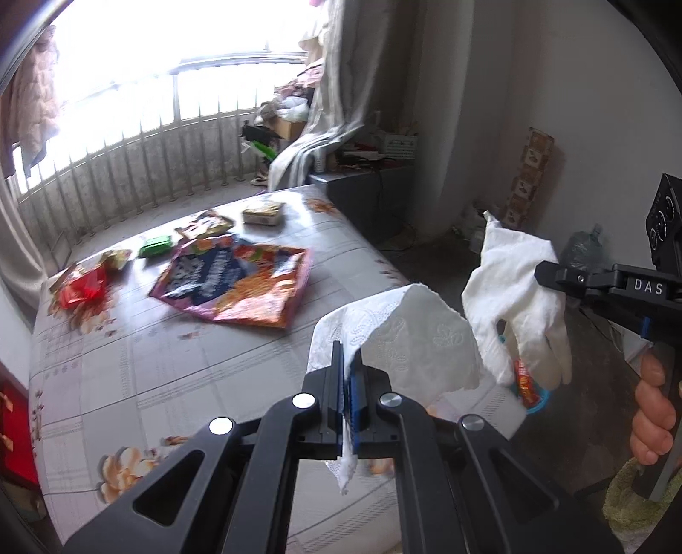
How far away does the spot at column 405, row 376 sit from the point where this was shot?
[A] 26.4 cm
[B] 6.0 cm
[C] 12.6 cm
C
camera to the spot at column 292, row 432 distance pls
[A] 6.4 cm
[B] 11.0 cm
A
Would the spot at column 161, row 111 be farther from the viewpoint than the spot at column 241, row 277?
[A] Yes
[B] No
A
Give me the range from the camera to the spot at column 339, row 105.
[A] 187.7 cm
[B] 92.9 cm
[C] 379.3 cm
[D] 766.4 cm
B
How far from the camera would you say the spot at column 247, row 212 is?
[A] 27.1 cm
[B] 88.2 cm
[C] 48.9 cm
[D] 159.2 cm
C
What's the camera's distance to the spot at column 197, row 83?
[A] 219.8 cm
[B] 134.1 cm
B
